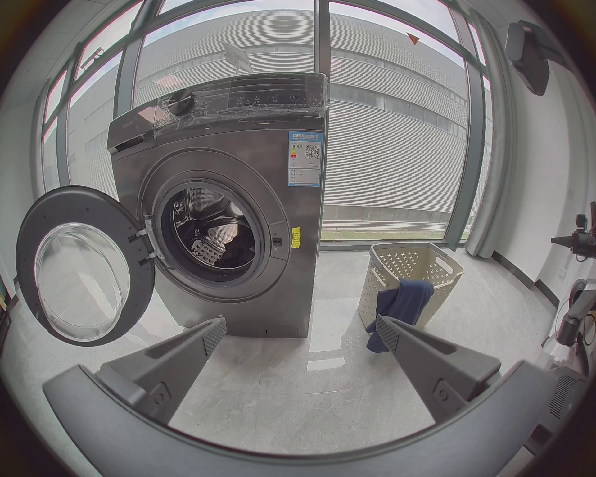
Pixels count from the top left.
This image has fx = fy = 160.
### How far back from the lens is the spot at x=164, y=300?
49.7 cm

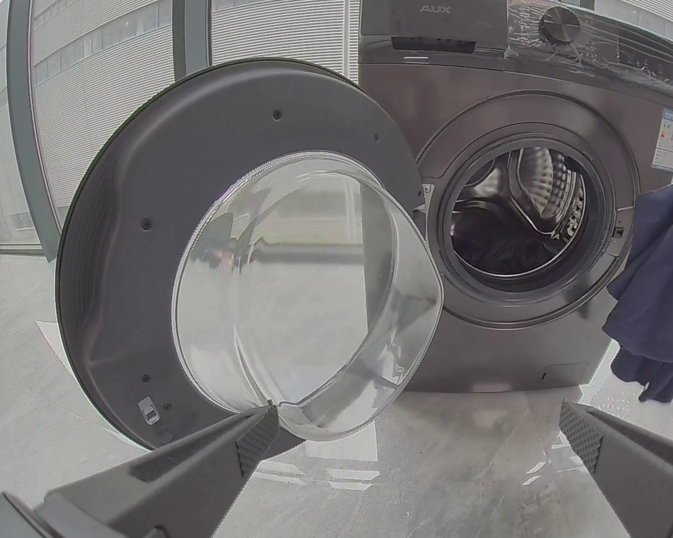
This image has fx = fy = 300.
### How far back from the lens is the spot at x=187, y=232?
22.0 cm

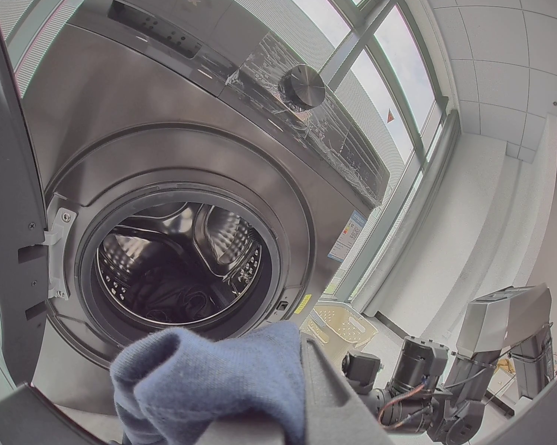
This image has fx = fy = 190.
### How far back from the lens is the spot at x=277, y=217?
29.9 cm

